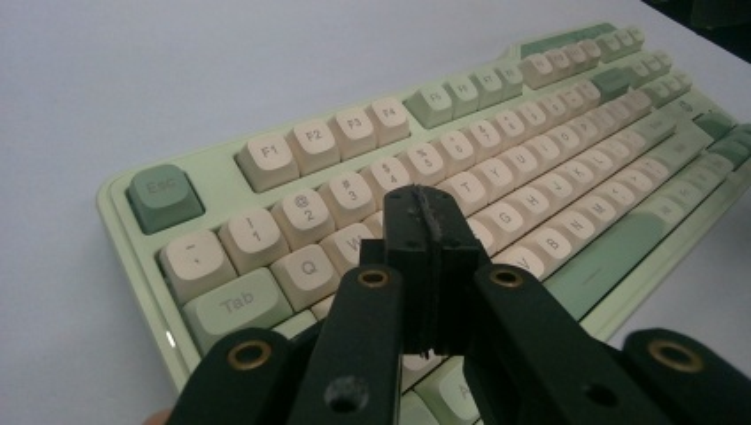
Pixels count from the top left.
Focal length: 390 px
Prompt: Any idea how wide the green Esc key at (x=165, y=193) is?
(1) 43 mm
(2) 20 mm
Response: (2)

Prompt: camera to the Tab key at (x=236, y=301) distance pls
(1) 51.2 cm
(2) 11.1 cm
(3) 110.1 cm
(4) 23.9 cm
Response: (2)

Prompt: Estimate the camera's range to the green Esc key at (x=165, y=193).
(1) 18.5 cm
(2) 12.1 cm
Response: (2)

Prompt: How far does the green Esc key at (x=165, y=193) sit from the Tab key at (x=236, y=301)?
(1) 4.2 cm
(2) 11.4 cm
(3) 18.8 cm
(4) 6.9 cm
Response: (1)

